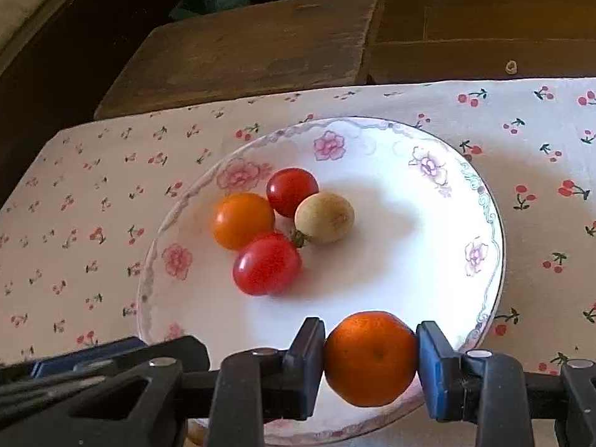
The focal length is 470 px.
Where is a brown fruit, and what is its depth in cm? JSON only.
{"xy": [324, 217], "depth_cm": 23.8}
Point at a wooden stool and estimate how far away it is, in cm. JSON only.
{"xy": [251, 45], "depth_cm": 40.8}
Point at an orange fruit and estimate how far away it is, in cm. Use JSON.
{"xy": [243, 220], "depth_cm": 24.3}
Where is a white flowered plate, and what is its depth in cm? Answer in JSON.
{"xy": [426, 239], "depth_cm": 24.1}
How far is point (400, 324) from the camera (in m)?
0.136
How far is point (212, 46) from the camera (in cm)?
42.4
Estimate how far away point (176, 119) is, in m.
0.363
